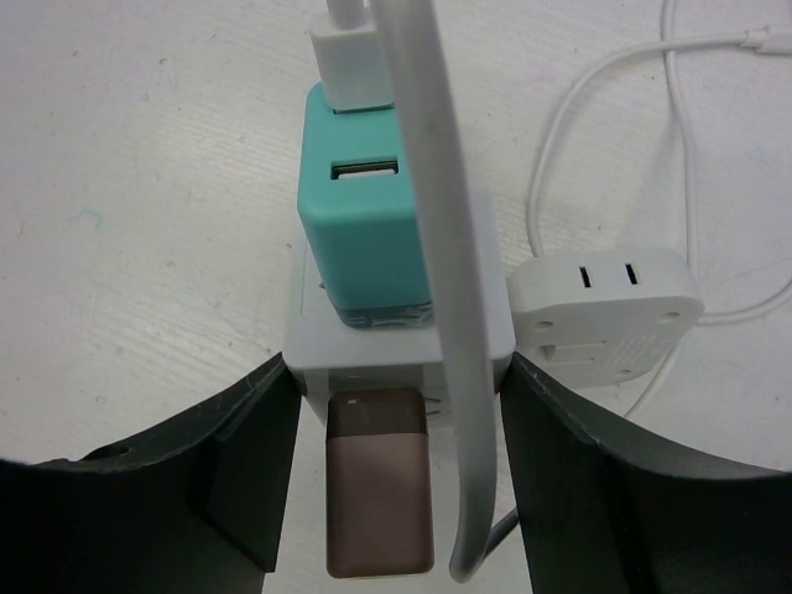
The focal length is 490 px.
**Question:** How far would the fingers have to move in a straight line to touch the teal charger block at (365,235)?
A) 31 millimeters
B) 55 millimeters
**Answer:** B

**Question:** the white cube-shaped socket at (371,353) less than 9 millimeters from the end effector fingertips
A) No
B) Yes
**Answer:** A

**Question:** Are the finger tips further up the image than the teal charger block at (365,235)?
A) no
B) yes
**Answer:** A

